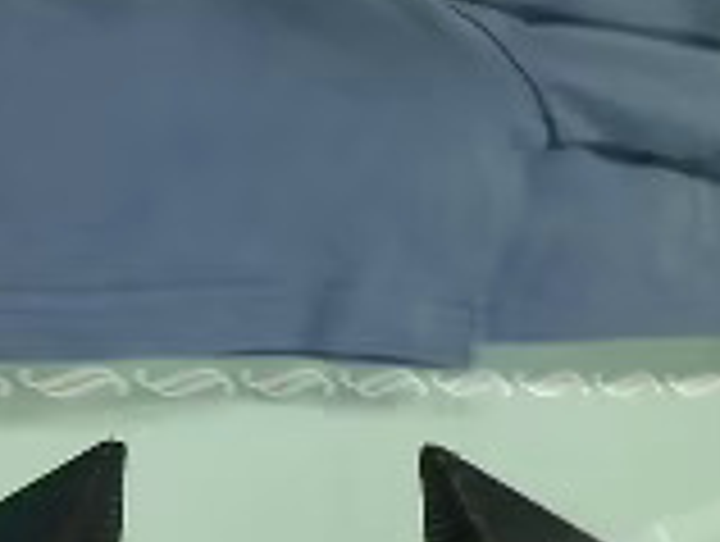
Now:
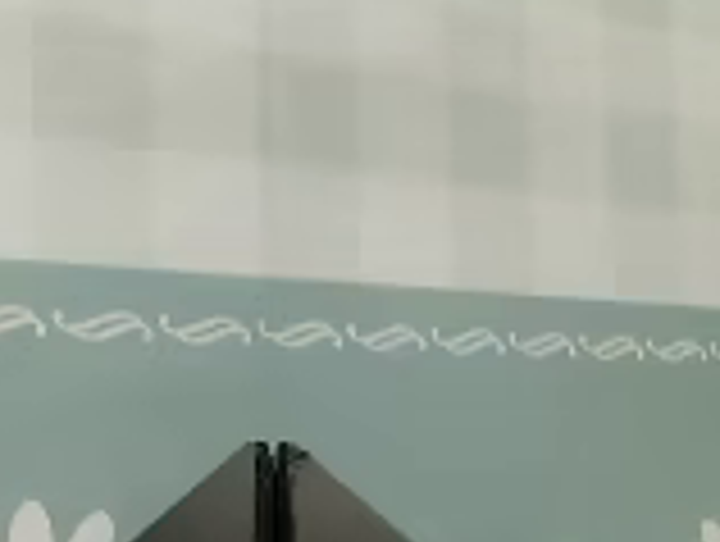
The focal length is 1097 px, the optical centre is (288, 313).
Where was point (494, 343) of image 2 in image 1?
[579, 384]
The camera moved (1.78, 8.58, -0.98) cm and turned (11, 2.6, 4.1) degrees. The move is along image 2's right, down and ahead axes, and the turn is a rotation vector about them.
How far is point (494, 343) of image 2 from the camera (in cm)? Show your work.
In image 1: (579, 384)
Lens distortion: small
With the camera's turn undone = (579, 384) rotated by (-11, -2.6, -4.1) degrees = (546, 579)
Parallax in y = 579 - 343 = 236 px
Pixels from centre = 579 - 313 = 266 px
Depth = (focal length × move down - pixels from centre × move ahead) / parallax = (1097 × 8.58 - 266 × (-0.98)) / 236 = (9412.26 - (-260.68)) / 236 = 9672.94 / 236 = 41.0 cm
